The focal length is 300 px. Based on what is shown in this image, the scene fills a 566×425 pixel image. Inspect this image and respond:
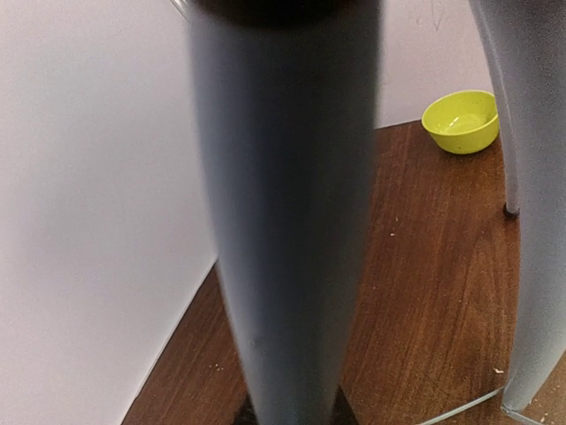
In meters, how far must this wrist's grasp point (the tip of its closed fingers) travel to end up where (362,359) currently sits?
0.19

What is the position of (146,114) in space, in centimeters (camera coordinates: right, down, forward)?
(-25.7, -19.0, 46.7)

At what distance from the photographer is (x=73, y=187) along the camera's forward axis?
0.38m

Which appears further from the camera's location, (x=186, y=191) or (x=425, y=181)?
(x=186, y=191)

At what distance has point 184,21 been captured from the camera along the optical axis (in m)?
0.51

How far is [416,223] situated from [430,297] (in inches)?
3.86

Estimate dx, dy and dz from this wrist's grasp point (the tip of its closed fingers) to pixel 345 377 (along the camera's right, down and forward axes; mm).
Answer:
(51, 94, 159)

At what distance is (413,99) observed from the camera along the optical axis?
50.7 cm

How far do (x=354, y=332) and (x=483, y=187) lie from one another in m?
0.22

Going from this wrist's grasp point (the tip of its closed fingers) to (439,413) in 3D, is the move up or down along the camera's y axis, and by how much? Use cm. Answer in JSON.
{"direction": "down", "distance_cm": 9.9}

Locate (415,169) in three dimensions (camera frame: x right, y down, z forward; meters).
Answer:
(0.173, -0.071, 0.385)

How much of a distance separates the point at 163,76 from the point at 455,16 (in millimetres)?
528

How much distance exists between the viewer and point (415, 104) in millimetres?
512

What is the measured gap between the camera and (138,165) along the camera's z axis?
455mm

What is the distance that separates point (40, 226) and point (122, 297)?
174 mm

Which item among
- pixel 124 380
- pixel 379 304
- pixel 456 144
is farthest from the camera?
pixel 124 380

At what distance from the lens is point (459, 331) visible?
0.22 metres

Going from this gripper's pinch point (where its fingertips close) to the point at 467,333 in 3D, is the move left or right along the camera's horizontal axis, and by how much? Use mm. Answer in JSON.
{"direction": "right", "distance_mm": 150}

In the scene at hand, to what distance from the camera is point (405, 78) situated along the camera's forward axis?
18.97 inches

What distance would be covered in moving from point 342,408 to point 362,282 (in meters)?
0.26

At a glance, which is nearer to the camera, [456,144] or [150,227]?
[456,144]

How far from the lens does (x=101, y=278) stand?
1.305 ft

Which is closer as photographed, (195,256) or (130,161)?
(130,161)

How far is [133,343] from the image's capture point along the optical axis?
1.375 feet

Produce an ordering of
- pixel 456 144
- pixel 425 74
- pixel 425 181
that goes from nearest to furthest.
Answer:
pixel 456 144 → pixel 425 181 → pixel 425 74

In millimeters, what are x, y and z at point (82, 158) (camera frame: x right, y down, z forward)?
(-328, -100, 386)

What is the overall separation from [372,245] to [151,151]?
394 mm
